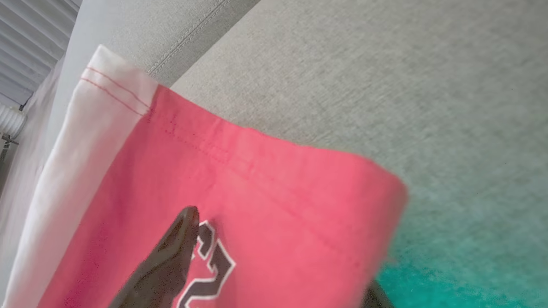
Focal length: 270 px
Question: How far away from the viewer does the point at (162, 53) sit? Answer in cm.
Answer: ~37.2 centimetres

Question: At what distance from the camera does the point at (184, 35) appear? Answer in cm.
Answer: ~36.5 centimetres

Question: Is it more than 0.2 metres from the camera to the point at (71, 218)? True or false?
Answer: False

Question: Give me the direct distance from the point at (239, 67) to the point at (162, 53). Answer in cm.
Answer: ~25.9 centimetres

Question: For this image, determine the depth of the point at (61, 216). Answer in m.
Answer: ~0.104 metres

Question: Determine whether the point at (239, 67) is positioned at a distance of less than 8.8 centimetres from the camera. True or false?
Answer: False

